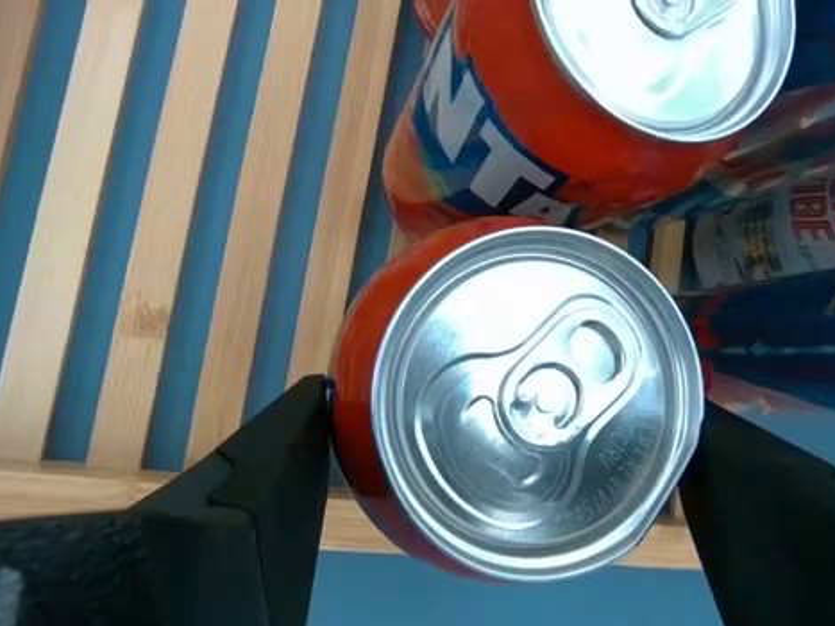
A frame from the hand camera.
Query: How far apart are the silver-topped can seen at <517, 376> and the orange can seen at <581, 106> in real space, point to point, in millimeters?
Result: 48 millimeters
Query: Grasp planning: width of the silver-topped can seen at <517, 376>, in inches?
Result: roughly 2.2 inches
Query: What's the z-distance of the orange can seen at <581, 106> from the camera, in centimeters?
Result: That's 9.8 centimeters.
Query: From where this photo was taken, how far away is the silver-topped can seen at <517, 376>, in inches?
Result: It's about 3.4 inches away.
